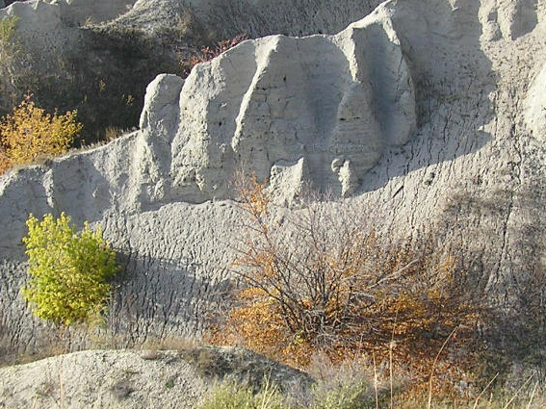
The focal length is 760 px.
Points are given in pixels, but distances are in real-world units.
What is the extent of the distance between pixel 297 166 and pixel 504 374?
20.7 feet

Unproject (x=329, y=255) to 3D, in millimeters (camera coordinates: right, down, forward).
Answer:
(1131, 1005, 15131)

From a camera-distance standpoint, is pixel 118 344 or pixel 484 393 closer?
pixel 484 393

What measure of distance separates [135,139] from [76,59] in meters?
9.77

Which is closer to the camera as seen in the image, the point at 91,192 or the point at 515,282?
the point at 515,282

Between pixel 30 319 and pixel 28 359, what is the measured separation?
138 centimetres

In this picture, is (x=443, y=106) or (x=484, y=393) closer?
(x=484, y=393)

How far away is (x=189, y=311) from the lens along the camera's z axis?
16.7m

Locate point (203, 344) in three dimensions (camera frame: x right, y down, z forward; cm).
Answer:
(-132, 265, 1462)

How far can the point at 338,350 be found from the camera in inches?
556

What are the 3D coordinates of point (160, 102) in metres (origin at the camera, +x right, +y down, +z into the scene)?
(-2.70, -2.46, 18.30)

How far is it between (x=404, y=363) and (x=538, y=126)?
6363 mm

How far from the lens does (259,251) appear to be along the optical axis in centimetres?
1628

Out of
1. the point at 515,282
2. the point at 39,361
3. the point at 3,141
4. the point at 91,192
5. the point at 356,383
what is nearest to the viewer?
the point at 356,383

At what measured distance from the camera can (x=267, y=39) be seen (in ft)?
58.5

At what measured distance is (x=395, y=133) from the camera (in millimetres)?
17574

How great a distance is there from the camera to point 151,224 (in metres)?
17.8

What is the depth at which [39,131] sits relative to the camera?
75.7 feet

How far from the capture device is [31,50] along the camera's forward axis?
26288 millimetres

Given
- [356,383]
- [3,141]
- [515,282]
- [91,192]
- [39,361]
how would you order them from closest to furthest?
[356,383]
[39,361]
[515,282]
[91,192]
[3,141]

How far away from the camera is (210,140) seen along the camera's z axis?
17.6 meters

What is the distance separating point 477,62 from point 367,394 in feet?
33.1

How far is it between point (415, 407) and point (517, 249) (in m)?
5.04
